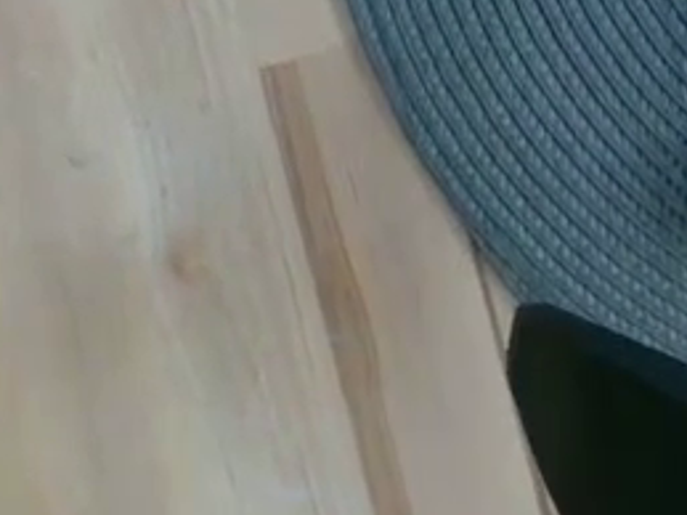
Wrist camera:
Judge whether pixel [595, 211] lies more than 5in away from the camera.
yes
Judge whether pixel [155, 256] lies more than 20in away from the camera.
no
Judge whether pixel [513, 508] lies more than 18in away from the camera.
no
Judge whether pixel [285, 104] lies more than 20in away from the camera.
no
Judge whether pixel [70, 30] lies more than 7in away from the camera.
yes
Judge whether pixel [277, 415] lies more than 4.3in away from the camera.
yes
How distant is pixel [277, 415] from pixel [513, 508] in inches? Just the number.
2.7
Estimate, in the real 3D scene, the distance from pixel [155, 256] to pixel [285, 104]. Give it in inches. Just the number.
2.2
